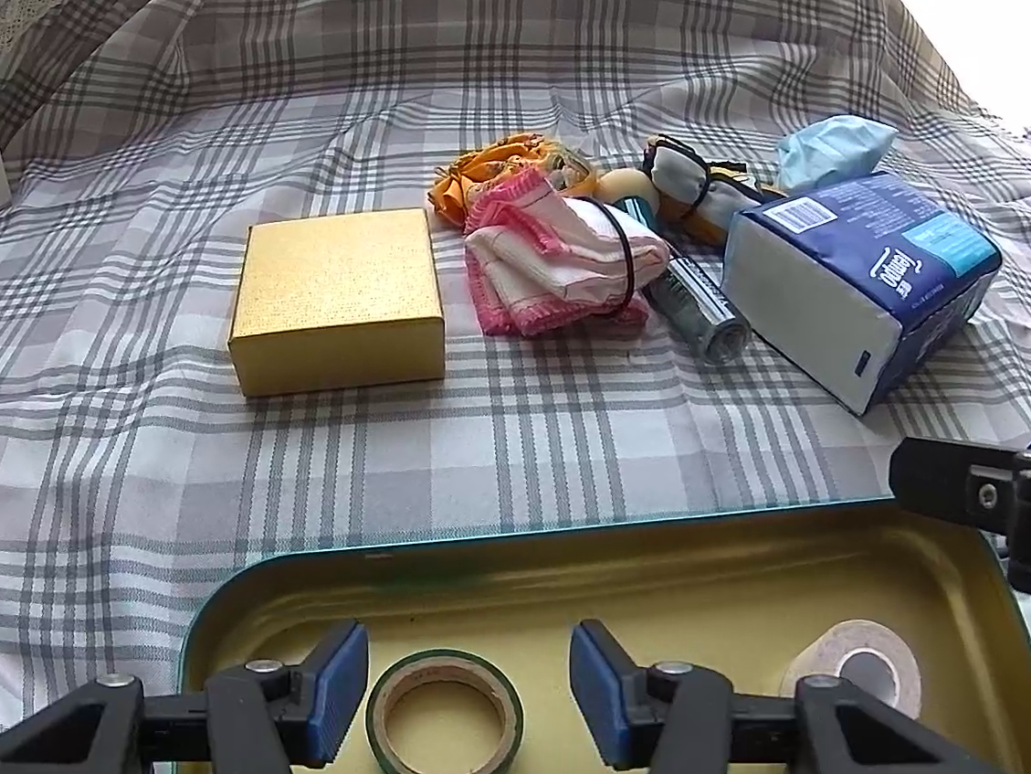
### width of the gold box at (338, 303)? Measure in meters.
0.085 meters

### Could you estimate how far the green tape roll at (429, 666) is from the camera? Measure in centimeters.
Maybe 21.2 centimeters.

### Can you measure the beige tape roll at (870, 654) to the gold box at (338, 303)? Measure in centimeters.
They're about 24.5 centimeters apart.

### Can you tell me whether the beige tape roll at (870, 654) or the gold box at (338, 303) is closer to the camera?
I'd say the beige tape roll.

